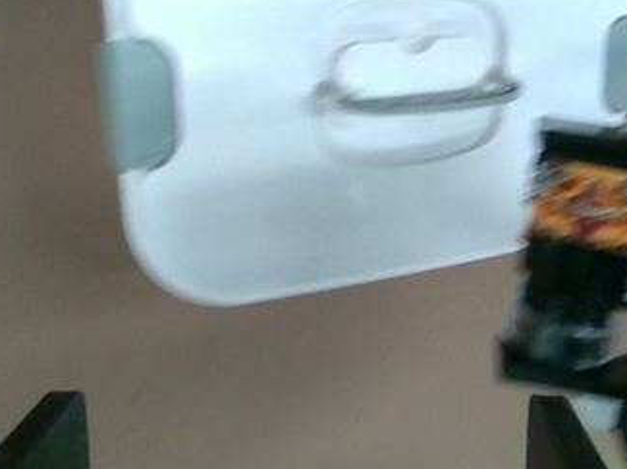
<question>Which gripper-frame move puts the fingers right at the grey latch at (136, 68)? Reply in plain English.</question>
<answer>Your fingertips get to the grey latch at (136, 68) if you move the hand 9.5 cm to the left, 8.5 cm up and 20.4 cm forward.</answer>
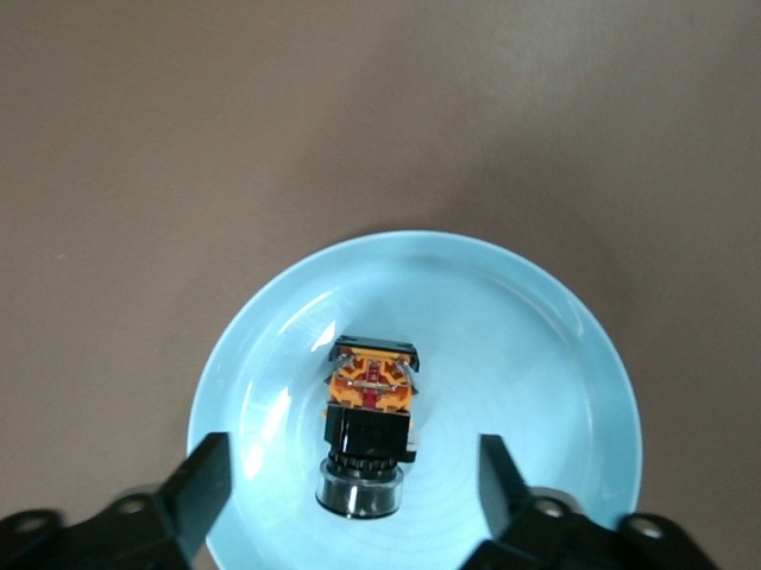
<question>Which gripper-frame move puts the fingers right at the blue plate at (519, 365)? Reply in plain English.</question>
<answer>Your fingertips get to the blue plate if you move the hand 6.8 cm to the right, 2.7 cm up and 3.4 cm forward.</answer>
